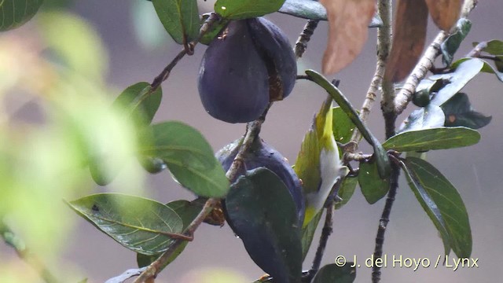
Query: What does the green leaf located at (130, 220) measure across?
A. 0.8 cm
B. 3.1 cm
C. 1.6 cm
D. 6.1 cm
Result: B
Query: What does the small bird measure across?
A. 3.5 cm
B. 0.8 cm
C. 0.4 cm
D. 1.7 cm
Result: A
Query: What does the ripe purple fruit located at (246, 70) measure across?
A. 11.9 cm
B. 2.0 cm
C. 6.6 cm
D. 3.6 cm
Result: C
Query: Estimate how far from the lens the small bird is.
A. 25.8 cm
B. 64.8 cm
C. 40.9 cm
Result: B
